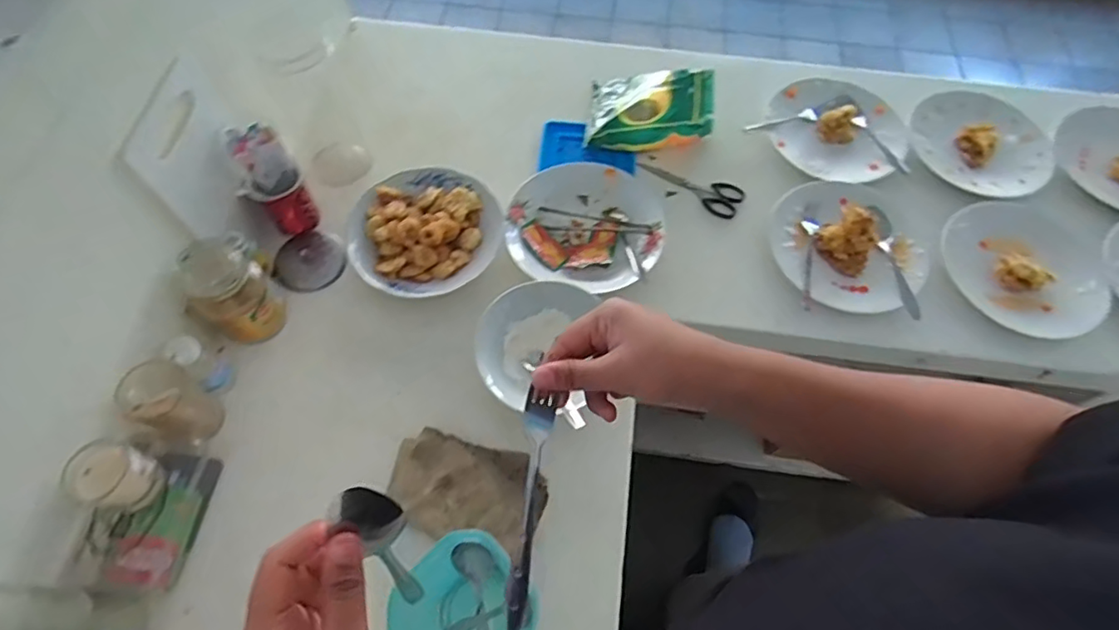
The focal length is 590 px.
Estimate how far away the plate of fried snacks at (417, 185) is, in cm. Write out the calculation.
Edge pixels: (347, 232), (503, 232)
Physical size ≈ 20.4 cm
Size in the image = 503 - 347 = 156 px
Depth = focal length × physical size / size in the image = 590 × 20.4 / 156 = 77.2 cm
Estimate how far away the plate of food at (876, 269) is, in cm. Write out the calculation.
Edge pixels: (771, 251), (929, 251)
Physical size ≈ 20.5 cm
Size in the image = 929 - 771 = 158 px
Depth = focal length × physical size / size in the image = 590 × 20.5 / 158 = 76.6 cm
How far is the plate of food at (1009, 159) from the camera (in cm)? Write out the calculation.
Edge pixels: (913, 110), (1050, 178)
Physical size ≈ 22.8 cm
Size in the image = √((1050 - 913)² + (178 - 110)²) = 153 px
Depth = focal length × physical size / size in the image = 590 × 22.8 / 153 = 87.9 cm
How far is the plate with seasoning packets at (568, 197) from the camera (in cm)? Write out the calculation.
Edge pixels: (504, 234), (665, 234)
Physical size ≈ 21.4 cm
Size in the image = 665 - 504 = 161 px
Depth = focal length × physical size / size in the image = 590 × 21.4 / 161 = 78.4 cm
